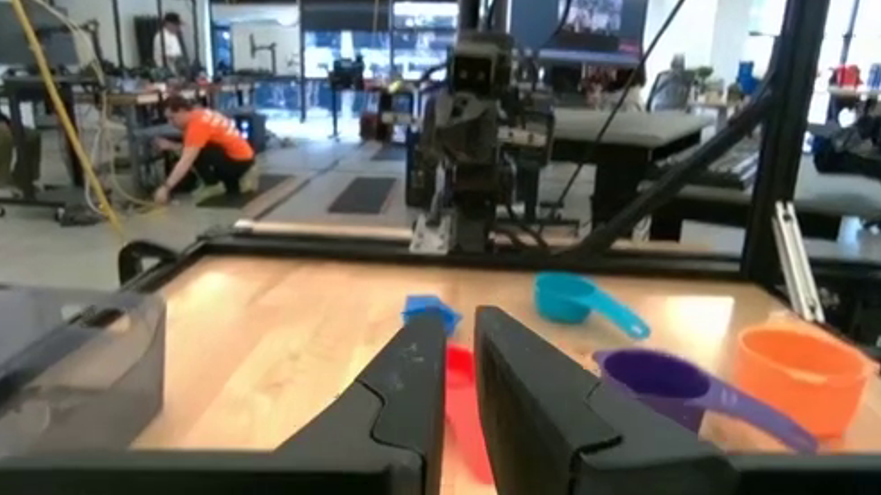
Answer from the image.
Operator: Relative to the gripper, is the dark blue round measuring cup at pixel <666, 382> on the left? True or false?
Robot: false
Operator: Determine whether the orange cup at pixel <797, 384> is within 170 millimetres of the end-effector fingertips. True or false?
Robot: false
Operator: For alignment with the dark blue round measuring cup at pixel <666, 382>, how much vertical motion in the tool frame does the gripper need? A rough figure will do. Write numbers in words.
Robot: down by one hundred ninety-five millimetres
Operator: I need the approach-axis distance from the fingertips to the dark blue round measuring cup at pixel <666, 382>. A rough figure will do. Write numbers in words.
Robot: two hundred seventy-six millimetres
